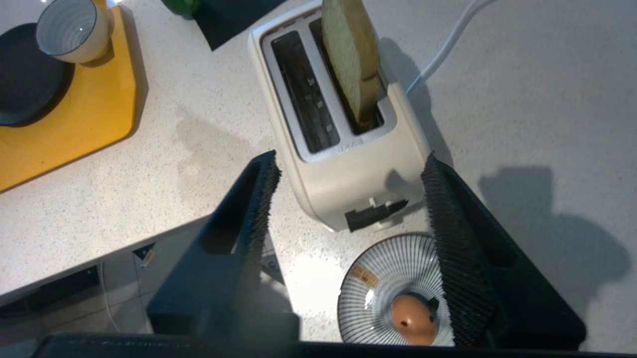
1. What's the camera depth reading for the white toaster seen at (359, 183)? No need to be exact. Write numbers in words.
twenty-eight centimetres
2. Of the pale green bread seen at (351, 54) and the egg seen at (412, 321), which lies nearer to the camera?
the pale green bread
3. Guess how far point (537, 203) is from the lens. No need to be exact. Write numbers in words.
thirty-nine centimetres
4. Find the depth of point (543, 121). No need to be exact. Write numbers in words.
forty-one centimetres
5. How far off is point (605, 281) from whoever took this picture? No need to be exact. Write numbers in words.
thirty-seven centimetres
6. ok so point (560, 159) and point (374, 182), which one is further away from the camera in this shot
point (560, 159)
